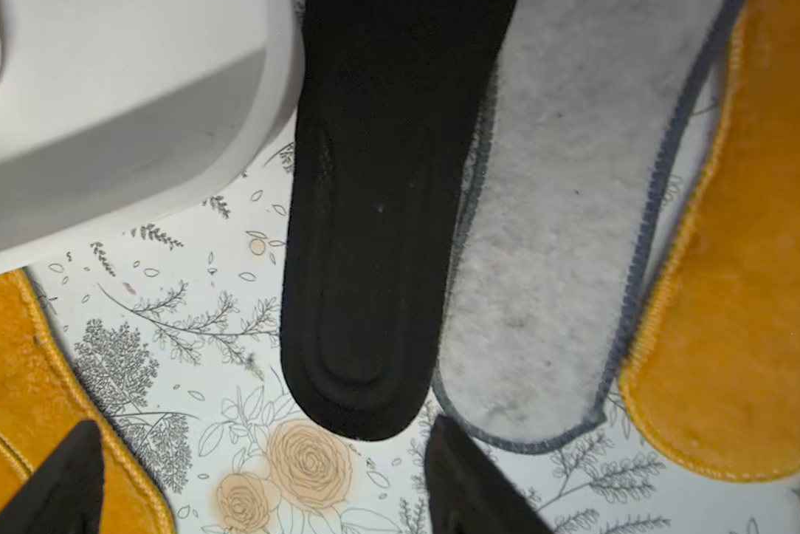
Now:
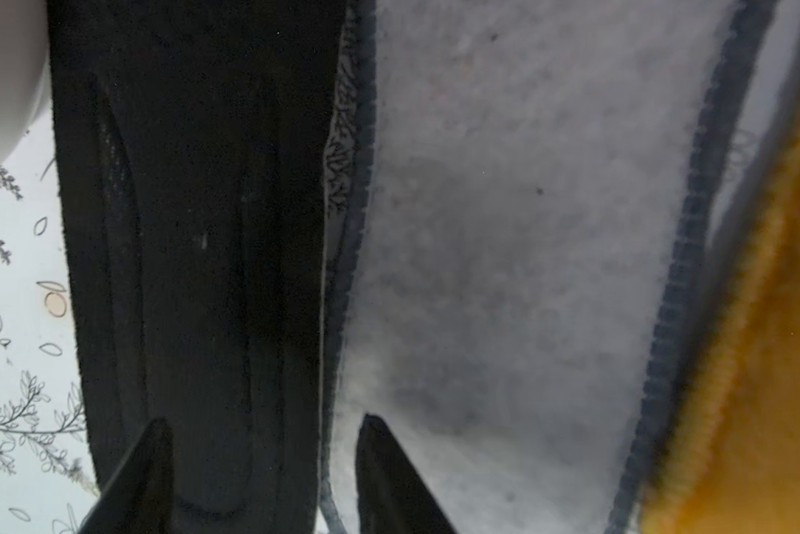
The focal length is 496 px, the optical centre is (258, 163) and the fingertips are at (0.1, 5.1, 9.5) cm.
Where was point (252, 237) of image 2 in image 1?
[410, 209]
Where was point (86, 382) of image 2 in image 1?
[285, 294]
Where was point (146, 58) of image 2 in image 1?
[365, 104]
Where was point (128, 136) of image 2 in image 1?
[337, 146]
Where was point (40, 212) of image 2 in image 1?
[258, 186]
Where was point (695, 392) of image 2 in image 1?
[648, 304]
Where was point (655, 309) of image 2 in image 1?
[630, 258]
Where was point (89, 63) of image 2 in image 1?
[325, 103]
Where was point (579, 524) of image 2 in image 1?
[585, 380]
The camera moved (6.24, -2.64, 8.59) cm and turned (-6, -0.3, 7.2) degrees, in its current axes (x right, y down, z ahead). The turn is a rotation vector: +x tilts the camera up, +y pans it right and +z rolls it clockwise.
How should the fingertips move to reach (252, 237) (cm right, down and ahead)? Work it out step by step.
Same point in image 1: (410, 209)
Lens distortion: small
Corrected for the turn = (410, 209) rotated by (6, 0.3, -7.2) degrees = (414, 138)
Parallax in x = 414 − 252 = 162 px
Pixels from centre = 414 − 258 = 156 px
Depth = (focal length × move right − pixels from centre × move ahead) ÷ parallax = (496 × 6.24 − 156 × 8.59) ÷ 162 = (3095.04 − 1340.04) ÷ 162 = 1755 ÷ 162 = 10.8 cm
Right of the camera = (x − centre x) × depth ÷ focal length = (252 − 258) × 10.8 ÷ 496 = -0.1 cm
Down from the camera = (y − centre y) × depth ÷ focal length = (237 − 163) × 10.8 ÷ 496 = 1.6 cm
Offset = (right, down, depth) − fingertips = (-0.1, 1.6, 10.8) − (0.1, 5.1, 9.5) = (-0.2, -3.5, 1.3) cm
Is that point where the fingertips would close? no
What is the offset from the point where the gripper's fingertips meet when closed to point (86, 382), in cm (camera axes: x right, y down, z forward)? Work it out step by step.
Same point in image 1: (285, 294)
Lens distortion: small
Corrected for the turn = (285, 294) rotated by (6, 0.3, -7.2) degrees = (300, 235)
Parallax in x = 300 − 86 = 214 px
Pixels from centre = 300 − 258 = 42 px
Depth = (focal length × move right − pixels from centre × move ahead) ÷ parallax = (496 × 6.24 − 42 × 8.59) ÷ 214 = (3095.04 − 360.78) ÷ 214 = 2734.26 ÷ 214 = 12.8 cm
Right of the camera ≈ -4.4 cm
Down from the camera ≈ 5.3 cm
Offset = (right, down, depth) − fingertips = (-4.4, 5.3, 12.8) − (0.1, 5.1, 9.5) = (-4.5, 0.2, 3.3) cm
Is that point where the fingertips would close? no
